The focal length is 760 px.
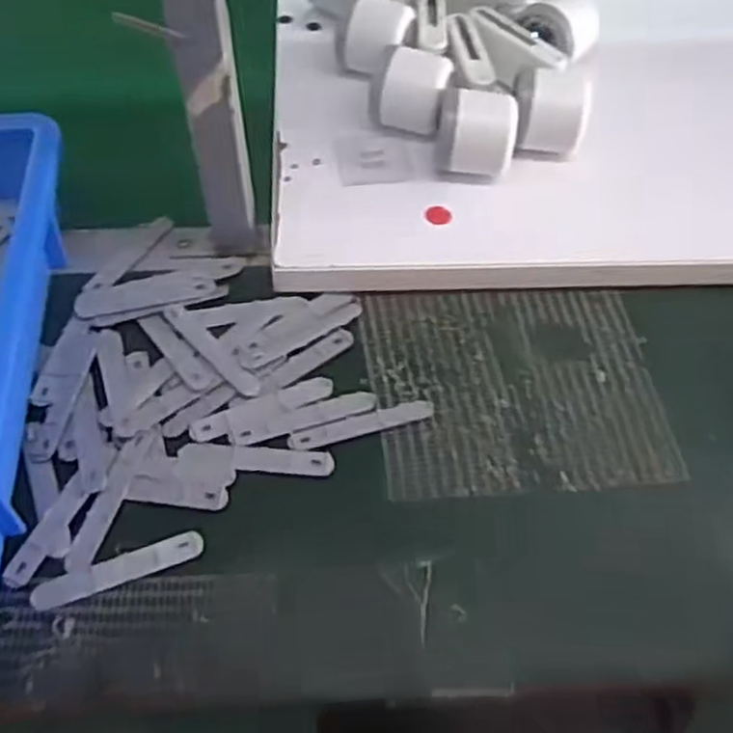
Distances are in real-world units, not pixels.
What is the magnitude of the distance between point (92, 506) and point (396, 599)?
0.187 meters

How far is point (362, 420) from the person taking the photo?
495mm

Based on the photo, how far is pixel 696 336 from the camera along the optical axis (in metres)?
0.546

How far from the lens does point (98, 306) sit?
0.539 metres

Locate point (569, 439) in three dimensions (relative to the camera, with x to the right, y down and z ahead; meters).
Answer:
(0.131, 0.047, 0.493)

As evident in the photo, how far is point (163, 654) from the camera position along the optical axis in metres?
0.412

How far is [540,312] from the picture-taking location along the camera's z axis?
551 mm

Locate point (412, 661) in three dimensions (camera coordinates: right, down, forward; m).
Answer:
(0.025, 0.159, 0.412)

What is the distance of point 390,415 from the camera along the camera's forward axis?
0.498 meters

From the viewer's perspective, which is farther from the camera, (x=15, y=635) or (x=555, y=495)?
(x=555, y=495)

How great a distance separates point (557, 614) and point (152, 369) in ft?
0.972

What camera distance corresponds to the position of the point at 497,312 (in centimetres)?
54.8

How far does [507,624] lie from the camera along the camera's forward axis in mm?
427

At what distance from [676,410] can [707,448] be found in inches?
1.27

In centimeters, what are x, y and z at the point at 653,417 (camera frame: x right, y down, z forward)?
(18.9, 3.3, 50.3)

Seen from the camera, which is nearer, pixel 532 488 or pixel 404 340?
pixel 532 488

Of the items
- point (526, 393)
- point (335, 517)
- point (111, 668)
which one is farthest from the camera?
point (526, 393)

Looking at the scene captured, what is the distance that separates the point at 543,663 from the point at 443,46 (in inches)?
17.96

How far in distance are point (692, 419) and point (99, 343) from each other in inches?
15.76

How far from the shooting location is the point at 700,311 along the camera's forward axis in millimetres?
561

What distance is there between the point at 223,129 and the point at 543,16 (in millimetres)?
305

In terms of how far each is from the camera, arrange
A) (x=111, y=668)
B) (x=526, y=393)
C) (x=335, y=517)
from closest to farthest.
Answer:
(x=111, y=668)
(x=335, y=517)
(x=526, y=393)

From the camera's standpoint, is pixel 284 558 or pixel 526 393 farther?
pixel 526 393
